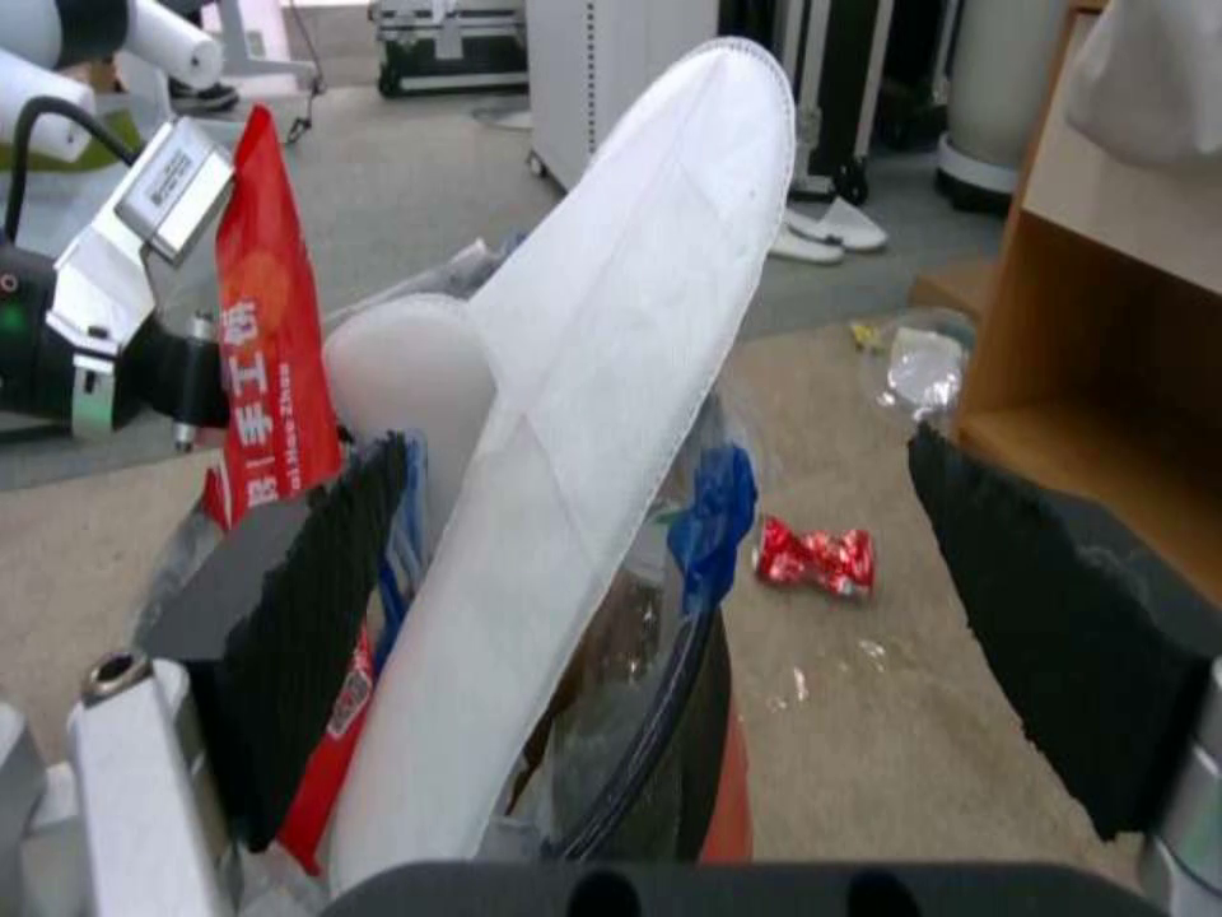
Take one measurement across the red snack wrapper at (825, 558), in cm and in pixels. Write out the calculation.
Real size: about 12.5 cm
Edges: (758, 548), (873, 566)
Size in the image = sqrt((873 - 758)^2 + (566 - 548)^2) = 116 px
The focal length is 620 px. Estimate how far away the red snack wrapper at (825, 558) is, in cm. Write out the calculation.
Depth = focal length * real size / size in the image = 620 * 12.5 / 116 = 66.8 cm
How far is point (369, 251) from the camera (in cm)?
140.8
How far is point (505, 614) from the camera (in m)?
0.202
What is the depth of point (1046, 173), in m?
0.642
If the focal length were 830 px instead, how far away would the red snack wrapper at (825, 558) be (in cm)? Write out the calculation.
Depth = focal length * real size / size in the image = 830 * 12.5 / 116 = 89.4 cm
